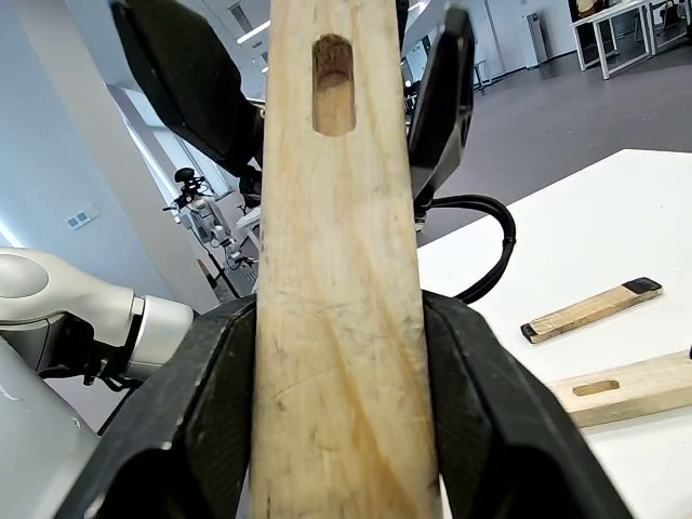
Query: I want to know how far the surface at 603,200 is from the camera. Use centimetres. Roughly is fine.
Result: 51
Query: What's the range from the camera to the surface at 267,154, in centimetres? Roughly is fine.
Result: 9
Query: Would you say the surface at 609,288 sits under 20 cm away from the camera?
Result: no
Query: For my depth test, please say which of the surface at 373,247 and the surface at 460,368 is the farther object.
Result: surface at 373,247
Query: Please determine whether the surface at 124,294 is closer to the camera than the surface at 580,211.
Result: yes
Query: Distance between the surface at 580,211 and the surface at 603,200 please
Use centimetres. Roughly is fine.
Result: 4
Query: How far does the surface at 124,294 sit from the surface at 609,288, in centimetres? Roughly is fine.
Result: 49
